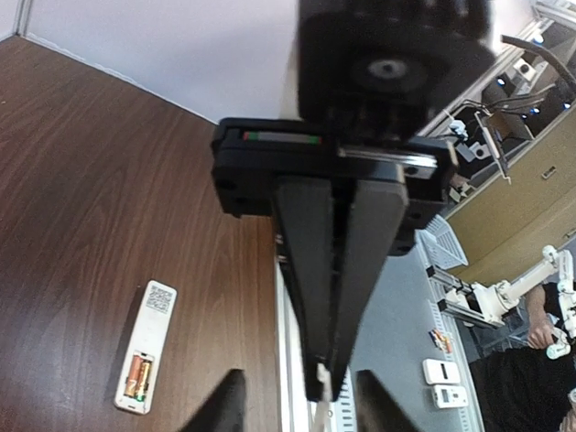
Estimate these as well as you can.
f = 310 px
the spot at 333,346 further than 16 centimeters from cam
no
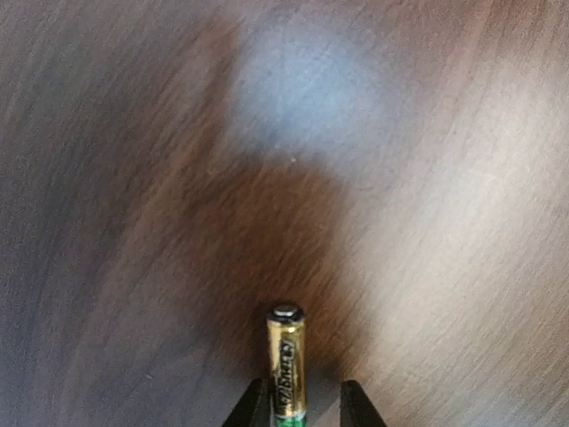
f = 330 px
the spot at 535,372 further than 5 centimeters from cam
yes
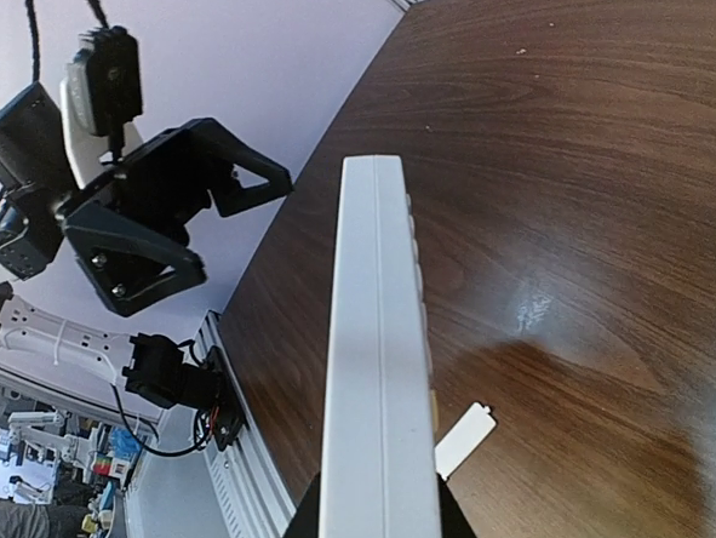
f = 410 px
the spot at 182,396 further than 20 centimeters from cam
yes
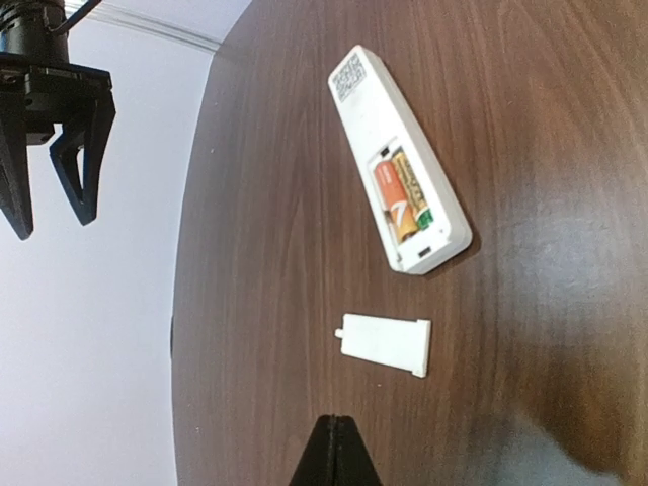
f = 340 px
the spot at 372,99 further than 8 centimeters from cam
yes
